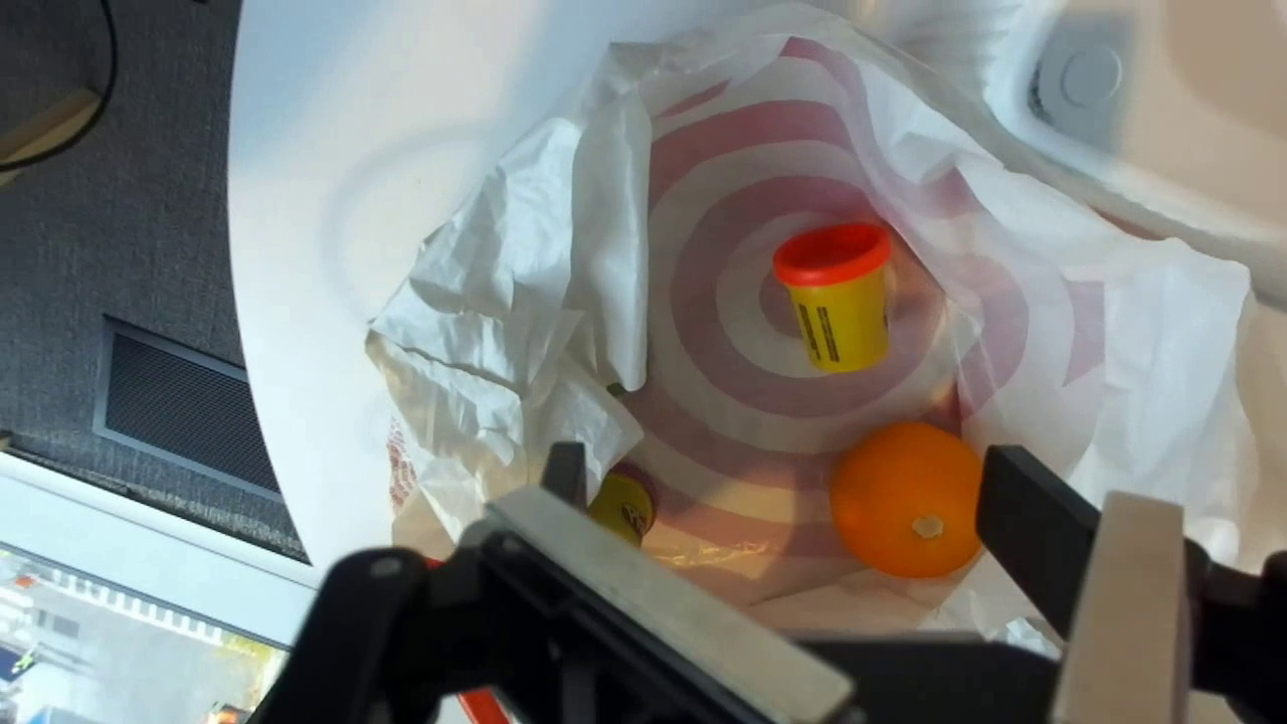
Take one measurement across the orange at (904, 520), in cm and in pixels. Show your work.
Actual span ≈ 7.4 cm
Edge pixels: (904, 576), (906, 422)
Apparent span = sqrt((906 - 904)^2 + (576 - 422)^2) = 154 px
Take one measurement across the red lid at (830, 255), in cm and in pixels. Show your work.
Actual span ≈ 5.0 cm
Edge pixels: (773, 266), (889, 245)
Apparent span = sqrt((889 - 773)^2 + (266 - 245)^2) = 118 px
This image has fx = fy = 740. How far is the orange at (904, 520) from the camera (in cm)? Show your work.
Distance = focal length * actual span / apparent span = 740 * 7.4 / 154 = 35.6 cm
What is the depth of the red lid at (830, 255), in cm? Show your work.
Distance = focal length * actual span / apparent span = 740 * 5.0 / 118 = 31.4 cm
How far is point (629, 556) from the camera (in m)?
0.101
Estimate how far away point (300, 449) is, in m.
0.423
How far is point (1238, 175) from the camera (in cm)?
17.9
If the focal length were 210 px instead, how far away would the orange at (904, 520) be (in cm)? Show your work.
Distance = focal length * actual span / apparent span = 210 * 7.4 / 154 = 10.1 cm
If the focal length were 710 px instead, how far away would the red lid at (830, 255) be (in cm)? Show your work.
Distance = focal length * actual span / apparent span = 710 * 5.0 / 118 = 30.1 cm
